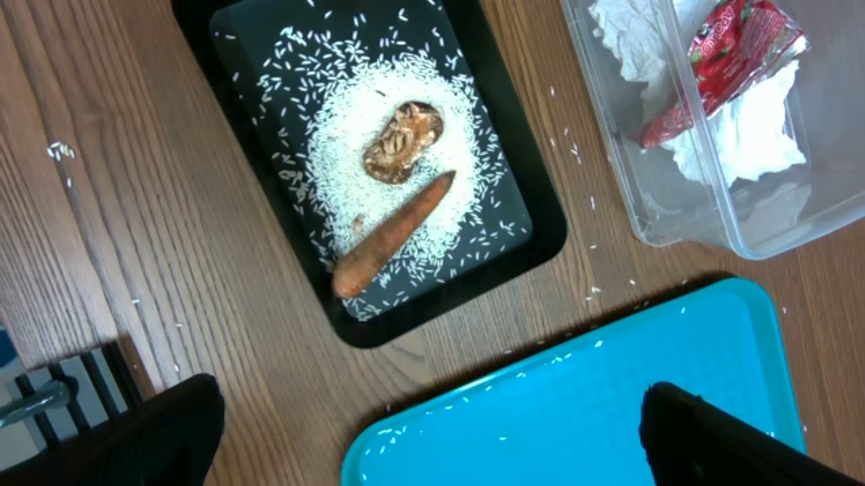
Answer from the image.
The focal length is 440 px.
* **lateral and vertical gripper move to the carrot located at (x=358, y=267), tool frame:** left by 5.3 centimetres, down by 7.9 centimetres
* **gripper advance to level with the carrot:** 20.0 centimetres
